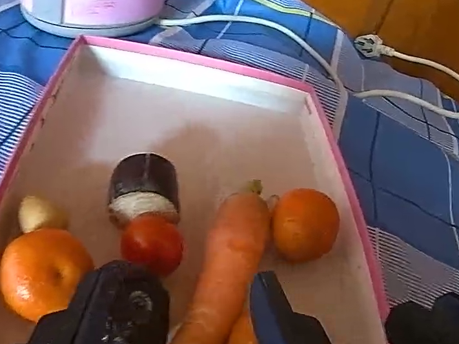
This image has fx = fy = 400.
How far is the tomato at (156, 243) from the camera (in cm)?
18.1
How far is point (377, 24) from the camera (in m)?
0.45
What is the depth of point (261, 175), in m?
0.25
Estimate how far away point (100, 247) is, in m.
0.19
